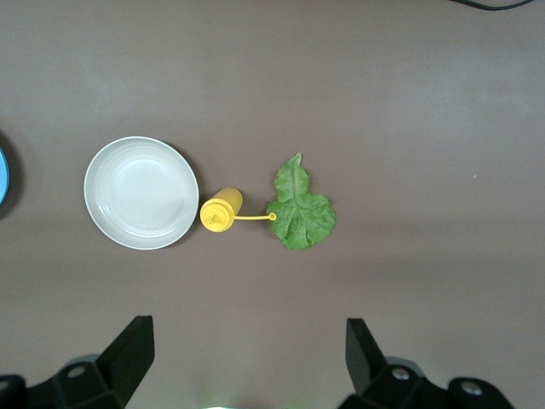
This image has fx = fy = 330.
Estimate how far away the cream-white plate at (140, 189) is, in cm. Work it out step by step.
Real size ≈ 19.7 cm
Edges: (140, 136), (140, 249)
Size in pixels = 249 - 136 = 113 px
Distance = focal length × real size / size in pixels = 330 × 19.7 / 113 = 57.5 cm
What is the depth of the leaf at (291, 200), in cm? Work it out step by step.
Real size ≈ 14.2 cm
Edges: (276, 176), (317, 242)
Size in pixels = √((317 - 276)² + (242 - 176)²) = 78 px
Distance = focal length × real size / size in pixels = 330 × 14.2 / 78 = 60.1 cm
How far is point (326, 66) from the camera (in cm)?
55.0
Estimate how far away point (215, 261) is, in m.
0.617
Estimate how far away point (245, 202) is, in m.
0.596
